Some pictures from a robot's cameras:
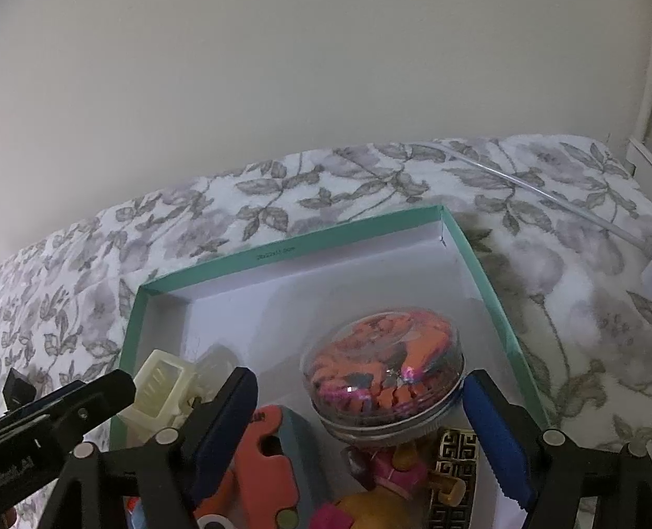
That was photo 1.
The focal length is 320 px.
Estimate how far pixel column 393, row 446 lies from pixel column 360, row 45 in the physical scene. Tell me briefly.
About 13 inches apart.
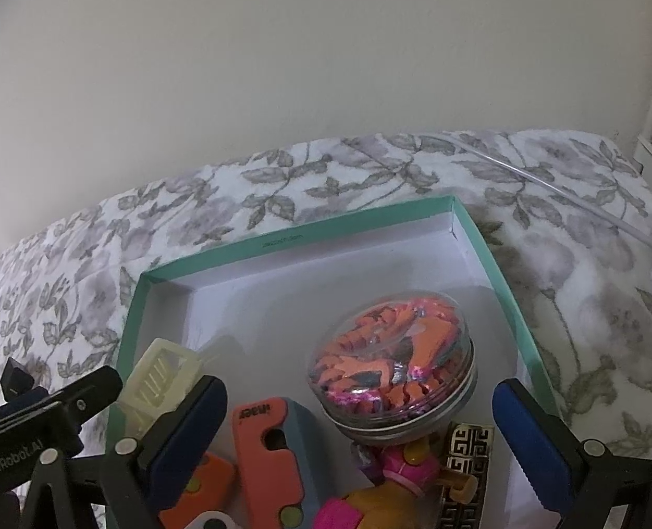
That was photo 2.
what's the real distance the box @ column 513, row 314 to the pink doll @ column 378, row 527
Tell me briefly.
About 4 inches.
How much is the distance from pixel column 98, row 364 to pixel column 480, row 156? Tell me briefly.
15 inches or so.
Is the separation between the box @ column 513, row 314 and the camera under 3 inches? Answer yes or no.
No.
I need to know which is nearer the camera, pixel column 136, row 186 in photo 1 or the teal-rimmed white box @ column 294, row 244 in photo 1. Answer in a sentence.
The teal-rimmed white box @ column 294, row 244 in photo 1 is nearer the lens.
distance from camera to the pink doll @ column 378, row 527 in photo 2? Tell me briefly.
Estimated at 3 inches.
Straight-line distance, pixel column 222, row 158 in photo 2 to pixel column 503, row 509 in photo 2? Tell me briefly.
~16 inches
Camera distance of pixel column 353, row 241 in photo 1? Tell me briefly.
Looks like 8 inches.
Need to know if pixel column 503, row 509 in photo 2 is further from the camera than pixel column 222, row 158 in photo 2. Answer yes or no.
No.
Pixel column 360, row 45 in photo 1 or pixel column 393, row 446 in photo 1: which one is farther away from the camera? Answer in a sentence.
That would be pixel column 360, row 45 in photo 1.
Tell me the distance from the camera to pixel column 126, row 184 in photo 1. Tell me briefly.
Estimated at 16 inches.
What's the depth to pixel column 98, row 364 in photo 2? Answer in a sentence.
It's 8 inches away.
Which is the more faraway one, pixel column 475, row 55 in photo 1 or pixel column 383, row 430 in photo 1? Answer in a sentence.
Pixel column 475, row 55 in photo 1 is further.
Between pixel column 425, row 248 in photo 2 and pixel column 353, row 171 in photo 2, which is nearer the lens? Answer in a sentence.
Pixel column 425, row 248 in photo 2 is closer to the camera.
